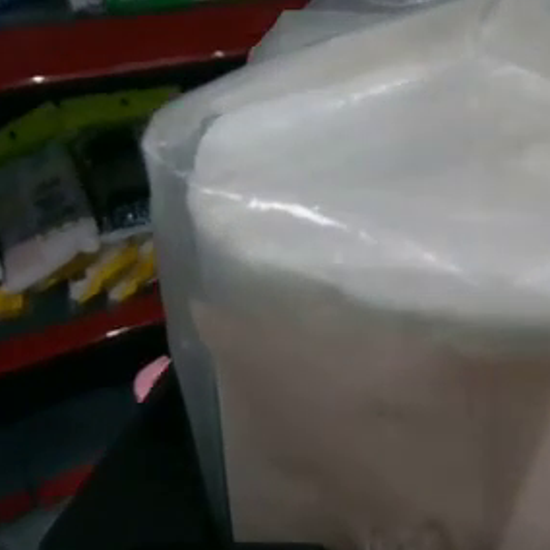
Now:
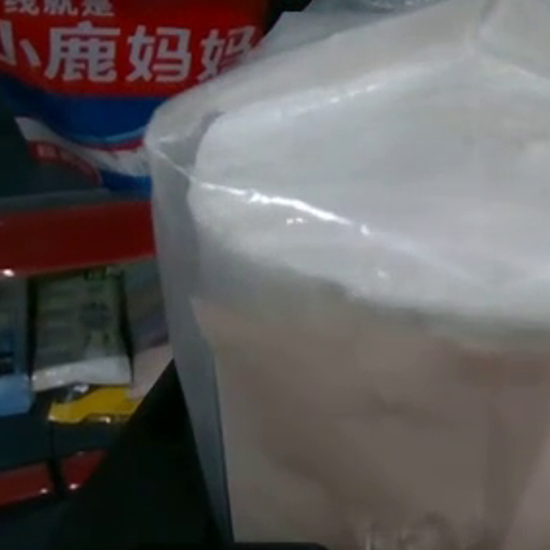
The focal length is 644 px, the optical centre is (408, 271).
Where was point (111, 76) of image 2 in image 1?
out of view
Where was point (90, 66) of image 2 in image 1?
out of view
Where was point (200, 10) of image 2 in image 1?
out of view
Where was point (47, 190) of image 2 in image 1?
out of view
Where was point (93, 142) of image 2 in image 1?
out of view
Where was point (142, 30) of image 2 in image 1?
out of view
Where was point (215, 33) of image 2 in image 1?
out of view
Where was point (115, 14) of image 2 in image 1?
out of view
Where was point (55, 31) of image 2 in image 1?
out of view
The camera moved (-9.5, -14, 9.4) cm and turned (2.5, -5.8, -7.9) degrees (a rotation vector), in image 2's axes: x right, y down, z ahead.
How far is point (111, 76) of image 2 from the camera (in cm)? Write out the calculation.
Match in image 1: out of view, so can't triangulate
Depth ~ 32.8 cm
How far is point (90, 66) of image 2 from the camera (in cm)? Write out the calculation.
Match in image 1: out of view, so can't triangulate
Depth ~ 32.2 cm
